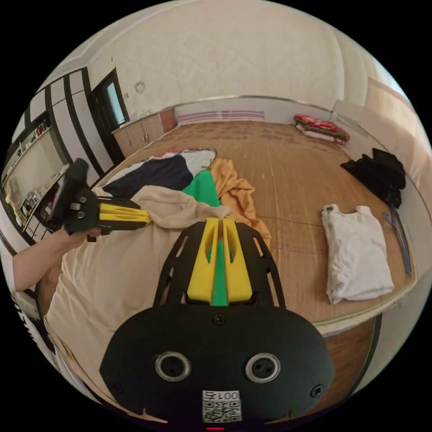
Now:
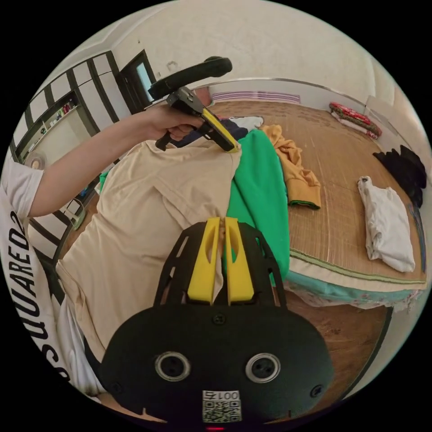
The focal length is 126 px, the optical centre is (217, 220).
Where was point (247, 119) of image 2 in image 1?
[198, 156]
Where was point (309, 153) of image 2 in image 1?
[266, 186]
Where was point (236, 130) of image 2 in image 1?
[181, 177]
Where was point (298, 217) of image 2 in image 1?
hidden
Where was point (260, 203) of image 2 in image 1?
hidden
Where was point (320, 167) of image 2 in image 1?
[276, 204]
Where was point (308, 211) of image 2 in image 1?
hidden
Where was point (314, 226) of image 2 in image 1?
hidden
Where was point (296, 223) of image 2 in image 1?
hidden
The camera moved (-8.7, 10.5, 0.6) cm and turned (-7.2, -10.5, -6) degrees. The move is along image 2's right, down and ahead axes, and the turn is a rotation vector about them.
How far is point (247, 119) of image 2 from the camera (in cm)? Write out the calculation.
Same point in image 1: (198, 156)
Lens distortion: too large to triangulate
Estimated depth ≈ 40.9 cm
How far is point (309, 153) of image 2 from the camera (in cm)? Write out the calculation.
Same point in image 1: (266, 186)
Lens distortion: too large to triangulate
Estimated depth ≈ 36.5 cm
